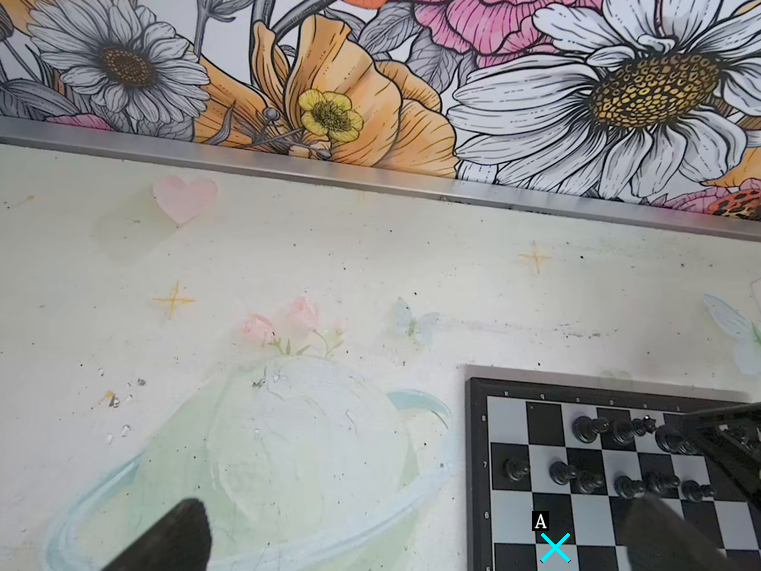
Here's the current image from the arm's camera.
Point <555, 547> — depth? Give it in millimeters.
313 mm.
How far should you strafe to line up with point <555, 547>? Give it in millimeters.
Right by 99 mm.
